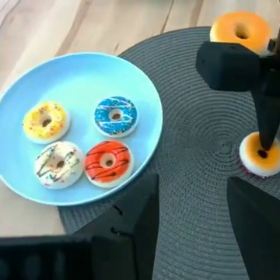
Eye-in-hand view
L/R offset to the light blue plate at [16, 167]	left by 171 millimeters
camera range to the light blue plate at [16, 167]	255 millimeters
